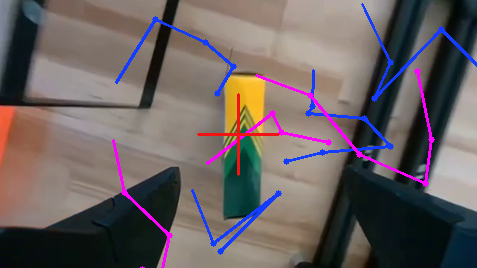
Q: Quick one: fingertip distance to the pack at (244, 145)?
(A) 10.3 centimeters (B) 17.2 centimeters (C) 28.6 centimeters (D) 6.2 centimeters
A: (D) 6.2 centimeters
